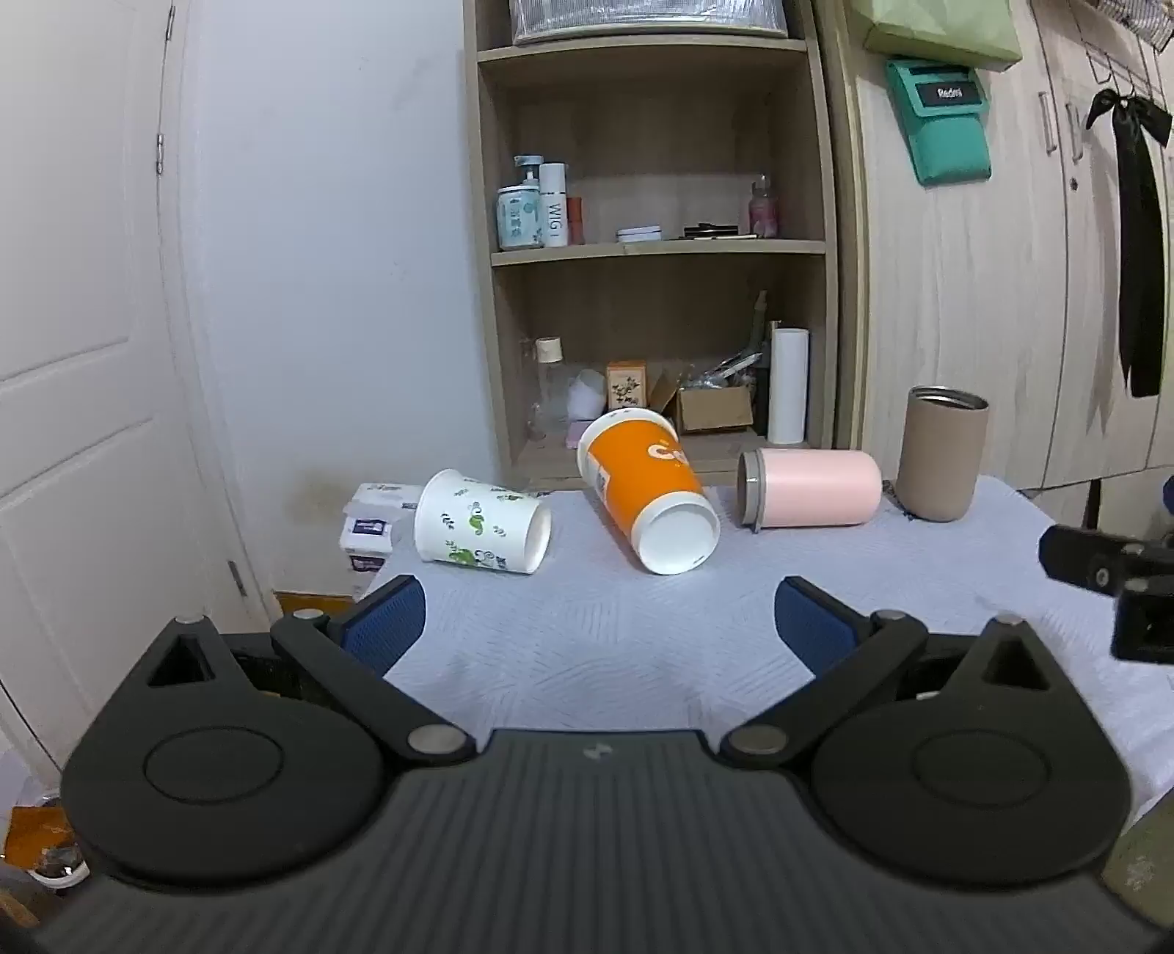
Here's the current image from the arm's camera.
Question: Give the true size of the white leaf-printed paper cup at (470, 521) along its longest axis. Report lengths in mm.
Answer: 99 mm

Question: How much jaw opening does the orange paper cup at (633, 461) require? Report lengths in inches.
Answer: 2.7 in

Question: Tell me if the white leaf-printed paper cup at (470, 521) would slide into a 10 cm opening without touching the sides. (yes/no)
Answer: Yes

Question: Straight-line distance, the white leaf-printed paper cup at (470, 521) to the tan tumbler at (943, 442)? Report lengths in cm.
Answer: 37.2 cm

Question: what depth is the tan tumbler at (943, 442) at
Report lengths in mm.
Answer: 380 mm

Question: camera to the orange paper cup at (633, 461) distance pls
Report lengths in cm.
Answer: 40.4 cm

